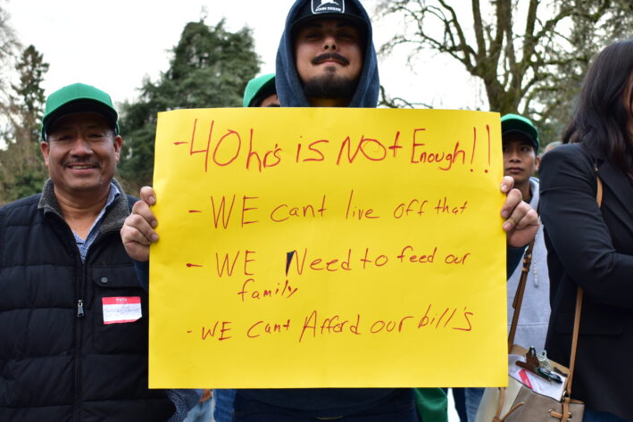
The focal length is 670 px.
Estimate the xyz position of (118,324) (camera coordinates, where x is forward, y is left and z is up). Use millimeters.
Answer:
(2044, 594, -340)

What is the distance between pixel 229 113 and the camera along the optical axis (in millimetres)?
1667

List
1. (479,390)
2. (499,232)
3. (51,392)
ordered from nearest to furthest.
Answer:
1. (499,232)
2. (51,392)
3. (479,390)

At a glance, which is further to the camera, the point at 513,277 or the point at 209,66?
the point at 209,66

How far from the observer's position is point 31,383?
1985mm

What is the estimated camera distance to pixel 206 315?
1.65m

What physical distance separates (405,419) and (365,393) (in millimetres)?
161

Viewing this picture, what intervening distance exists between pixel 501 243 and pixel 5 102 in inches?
833

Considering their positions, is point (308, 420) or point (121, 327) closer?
point (308, 420)

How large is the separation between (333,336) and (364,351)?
3.3 inches

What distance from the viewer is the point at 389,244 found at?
1.65 meters

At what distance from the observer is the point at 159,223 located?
1.66 meters

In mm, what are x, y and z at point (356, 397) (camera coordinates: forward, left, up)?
(1673, -101, -467)

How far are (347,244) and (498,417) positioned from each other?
2.54 ft

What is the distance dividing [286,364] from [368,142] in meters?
0.58

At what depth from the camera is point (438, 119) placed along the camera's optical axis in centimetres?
166

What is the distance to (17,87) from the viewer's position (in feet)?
71.5

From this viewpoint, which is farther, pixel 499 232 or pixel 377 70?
pixel 377 70

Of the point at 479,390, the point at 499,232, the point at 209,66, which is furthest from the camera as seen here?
the point at 209,66

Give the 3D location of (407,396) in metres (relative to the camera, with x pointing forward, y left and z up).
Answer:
(1.79, -0.25, -0.50)

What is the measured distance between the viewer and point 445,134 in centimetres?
166

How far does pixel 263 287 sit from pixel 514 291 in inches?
76.1

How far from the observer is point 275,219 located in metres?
1.66
